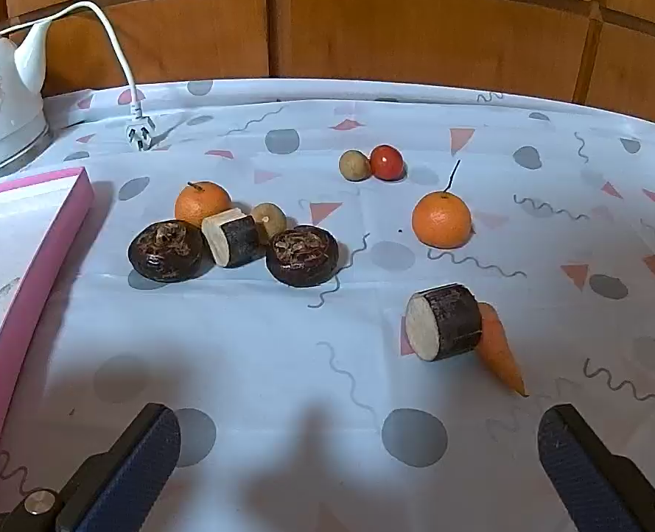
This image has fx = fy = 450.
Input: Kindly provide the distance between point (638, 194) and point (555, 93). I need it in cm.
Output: ~19.7 centimeters
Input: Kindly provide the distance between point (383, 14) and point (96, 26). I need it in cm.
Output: ~35.2 centimeters
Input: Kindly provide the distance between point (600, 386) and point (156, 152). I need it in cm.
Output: ~39.3 centimeters
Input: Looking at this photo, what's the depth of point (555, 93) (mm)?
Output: ~503 millimeters
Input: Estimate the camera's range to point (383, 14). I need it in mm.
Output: ~459 millimeters
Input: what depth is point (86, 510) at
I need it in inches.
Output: ~2.5 inches
